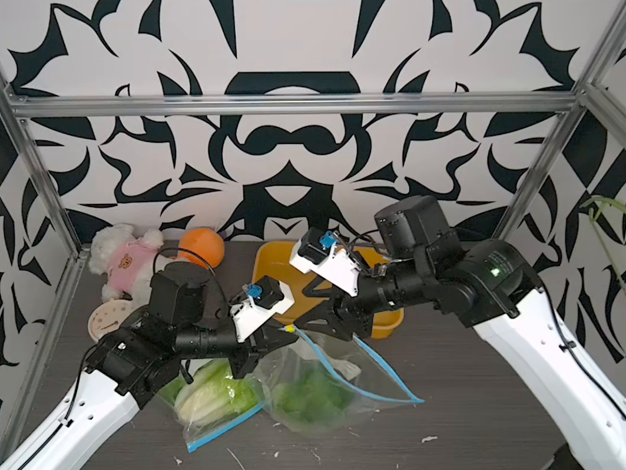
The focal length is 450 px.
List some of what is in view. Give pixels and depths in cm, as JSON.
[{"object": "white plush toy pink shirt", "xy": [118, 252], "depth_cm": 108.8}]
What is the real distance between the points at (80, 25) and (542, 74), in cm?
93.2
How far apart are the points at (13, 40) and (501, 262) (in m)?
0.948
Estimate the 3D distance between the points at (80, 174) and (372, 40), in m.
0.727
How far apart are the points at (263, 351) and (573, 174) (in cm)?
86.8
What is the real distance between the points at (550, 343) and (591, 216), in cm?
64.7
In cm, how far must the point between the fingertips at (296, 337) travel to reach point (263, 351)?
9.5
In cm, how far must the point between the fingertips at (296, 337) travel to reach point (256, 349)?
10.3
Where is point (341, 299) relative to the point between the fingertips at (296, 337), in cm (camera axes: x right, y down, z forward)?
4.8, -5.7, -10.5
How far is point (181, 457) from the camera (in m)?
0.870
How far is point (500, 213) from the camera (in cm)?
121.1
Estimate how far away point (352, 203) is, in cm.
117.7
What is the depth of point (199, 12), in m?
0.824
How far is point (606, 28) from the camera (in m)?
0.856
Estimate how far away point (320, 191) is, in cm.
115.8
